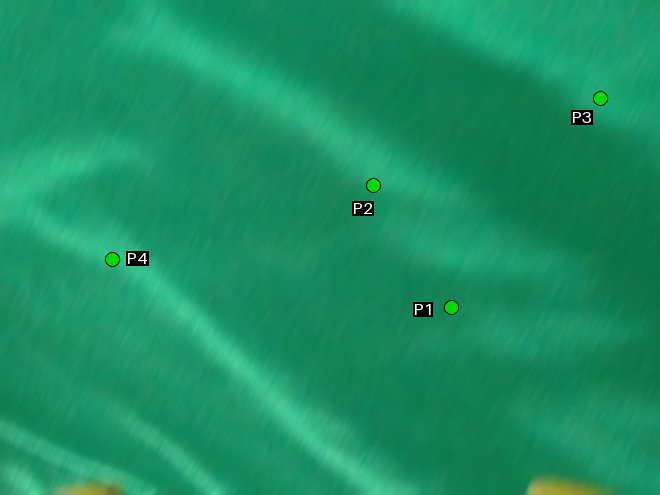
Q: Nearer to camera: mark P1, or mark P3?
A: Mark P3.
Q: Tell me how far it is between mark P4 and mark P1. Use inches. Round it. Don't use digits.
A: Four inches.
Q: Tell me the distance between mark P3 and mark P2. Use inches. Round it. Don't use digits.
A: Two inches.
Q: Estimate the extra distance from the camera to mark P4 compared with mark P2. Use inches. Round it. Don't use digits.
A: Two inches.
